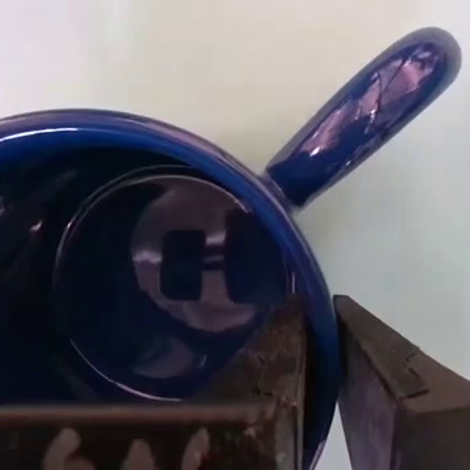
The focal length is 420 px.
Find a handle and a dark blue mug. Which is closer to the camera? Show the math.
Handle: pixel (389, 92), depth: about 8.2 cm
Dark blue mug: pixel (85, 253), depth: about 13.7 cm
Compare the depths: 8.2 < 13.7
Closer to the camera: handle
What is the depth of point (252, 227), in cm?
13.3
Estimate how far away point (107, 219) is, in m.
0.14
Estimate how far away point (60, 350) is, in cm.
13.6
